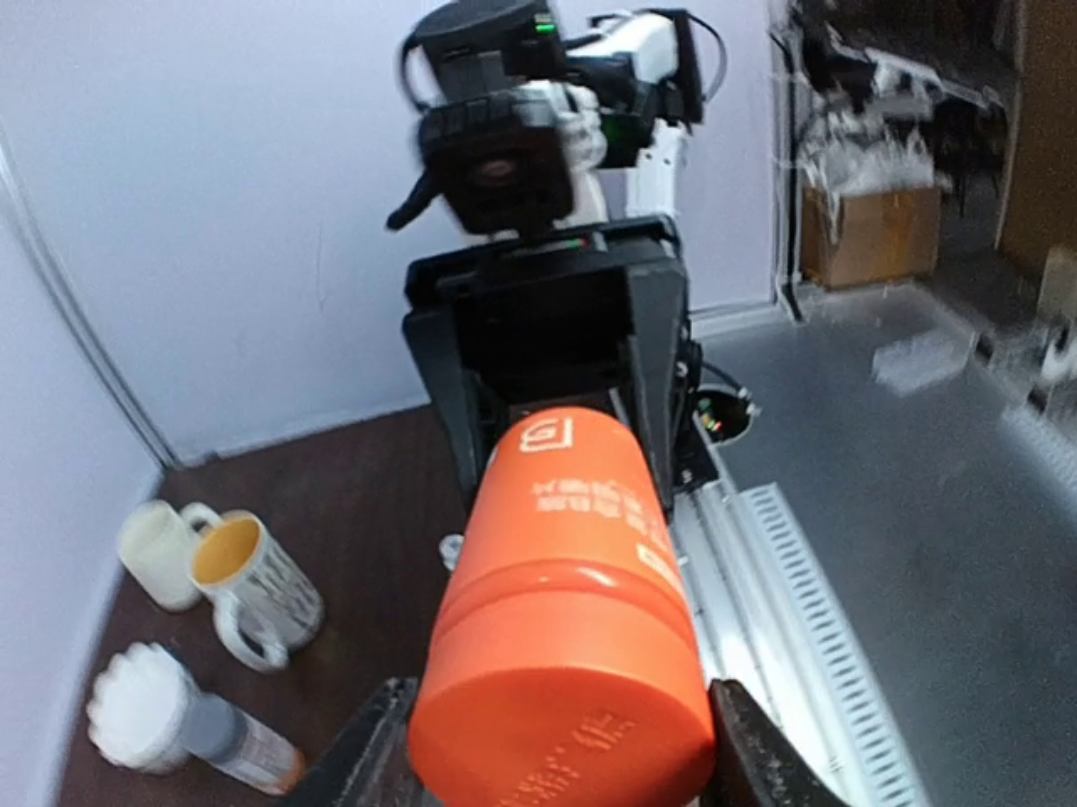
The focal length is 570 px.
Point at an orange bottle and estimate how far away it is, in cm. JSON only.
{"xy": [562, 696], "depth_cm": 7.3}
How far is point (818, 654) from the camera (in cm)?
39.7
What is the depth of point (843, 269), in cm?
75.3
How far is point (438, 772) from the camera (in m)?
0.079
